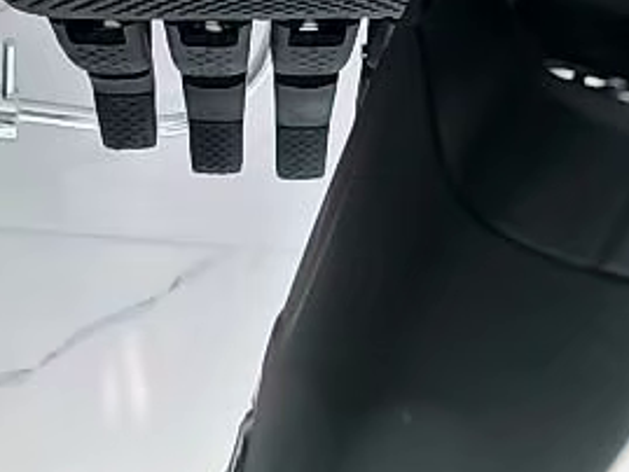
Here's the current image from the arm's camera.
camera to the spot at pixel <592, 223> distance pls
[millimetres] Close to 54 mm.
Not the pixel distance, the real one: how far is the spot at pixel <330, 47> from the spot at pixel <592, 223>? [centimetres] The distance is about 10.0 cm.
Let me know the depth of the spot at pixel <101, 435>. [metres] It's about 0.765 m away.
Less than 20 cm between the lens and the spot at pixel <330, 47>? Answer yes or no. Yes
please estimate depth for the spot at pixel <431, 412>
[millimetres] It's 65 mm away.
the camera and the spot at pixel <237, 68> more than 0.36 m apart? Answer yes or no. No
